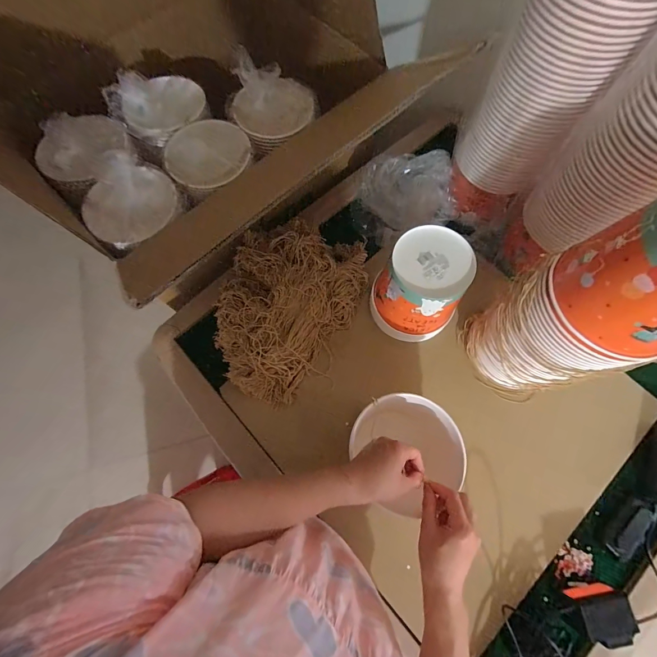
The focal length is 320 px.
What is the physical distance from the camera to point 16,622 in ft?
0.54

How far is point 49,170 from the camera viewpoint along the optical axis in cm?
58.3

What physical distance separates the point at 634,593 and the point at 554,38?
31.76 inches

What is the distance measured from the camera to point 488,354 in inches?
22.32

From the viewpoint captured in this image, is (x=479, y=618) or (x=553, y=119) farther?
(x=479, y=618)

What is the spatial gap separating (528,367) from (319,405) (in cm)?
35.5

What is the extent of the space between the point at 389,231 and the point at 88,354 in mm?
1586

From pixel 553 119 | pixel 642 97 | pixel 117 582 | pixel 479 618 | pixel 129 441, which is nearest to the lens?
pixel 117 582

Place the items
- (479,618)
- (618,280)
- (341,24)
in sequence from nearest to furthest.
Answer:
1. (618,280)
2. (479,618)
3. (341,24)

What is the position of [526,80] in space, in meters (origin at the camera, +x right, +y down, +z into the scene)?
(0.273, -0.342, 0.447)

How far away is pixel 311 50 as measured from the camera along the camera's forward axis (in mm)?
589

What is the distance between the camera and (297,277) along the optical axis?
2.032ft

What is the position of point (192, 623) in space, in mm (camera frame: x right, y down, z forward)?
(-88, 191, 210)

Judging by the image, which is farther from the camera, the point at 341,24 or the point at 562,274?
the point at 341,24

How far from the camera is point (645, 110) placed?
370 mm

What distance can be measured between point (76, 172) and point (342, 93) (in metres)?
0.55

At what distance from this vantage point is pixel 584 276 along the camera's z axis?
358 millimetres

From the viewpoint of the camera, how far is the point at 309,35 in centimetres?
57.2

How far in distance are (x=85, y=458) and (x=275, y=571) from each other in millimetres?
1547

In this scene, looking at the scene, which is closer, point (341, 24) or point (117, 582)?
point (117, 582)

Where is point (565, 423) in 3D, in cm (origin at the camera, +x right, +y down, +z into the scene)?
(43.3, 17.4, 59.3)

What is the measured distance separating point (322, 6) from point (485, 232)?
0.50 meters

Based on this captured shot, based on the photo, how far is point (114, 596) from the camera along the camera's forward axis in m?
0.20
